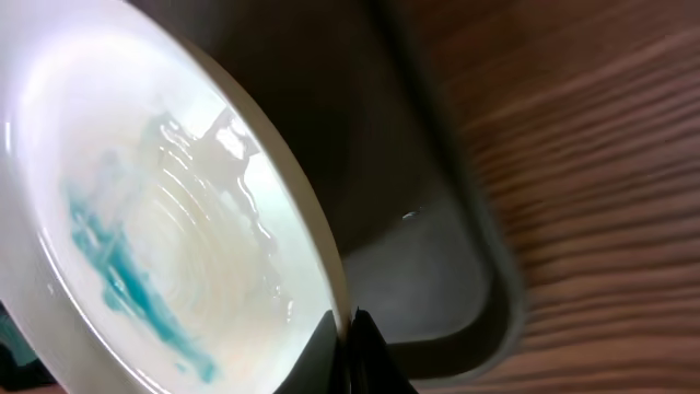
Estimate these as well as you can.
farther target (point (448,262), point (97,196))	Point (448,262)
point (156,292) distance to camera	5.0 in
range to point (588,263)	5.1 in
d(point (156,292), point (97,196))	1.6 in
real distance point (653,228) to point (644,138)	1.2 in
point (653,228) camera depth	4.7 in
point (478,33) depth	4.6 in
